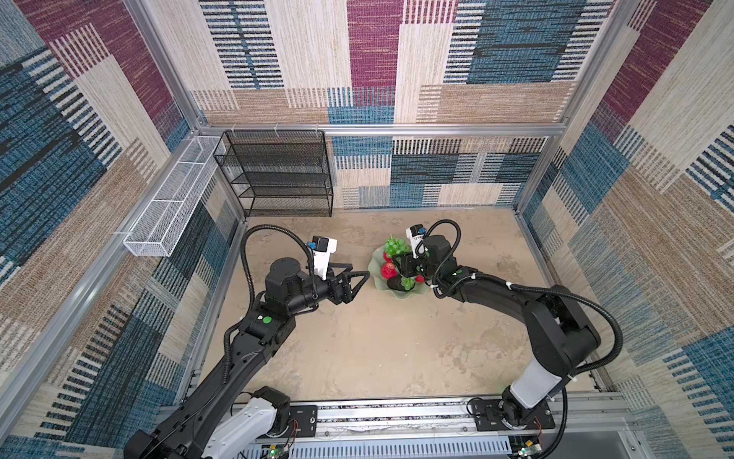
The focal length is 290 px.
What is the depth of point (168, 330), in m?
0.814
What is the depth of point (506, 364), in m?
0.839
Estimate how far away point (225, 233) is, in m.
1.150
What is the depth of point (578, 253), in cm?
93.0
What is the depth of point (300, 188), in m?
1.192
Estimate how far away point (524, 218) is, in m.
1.245
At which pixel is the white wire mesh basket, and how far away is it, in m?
(156, 231), 0.715 m
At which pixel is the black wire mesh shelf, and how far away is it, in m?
(267, 173), 1.125 m
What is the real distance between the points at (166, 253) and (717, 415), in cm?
118.7
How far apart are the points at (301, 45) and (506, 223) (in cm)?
96.3
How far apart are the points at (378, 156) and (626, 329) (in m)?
0.901
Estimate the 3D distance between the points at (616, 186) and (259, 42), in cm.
103.0
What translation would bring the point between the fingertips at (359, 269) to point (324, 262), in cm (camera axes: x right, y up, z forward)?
-7.2, 2.5, -8.0
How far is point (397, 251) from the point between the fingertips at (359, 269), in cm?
21.6
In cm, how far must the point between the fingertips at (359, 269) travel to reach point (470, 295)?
26.2
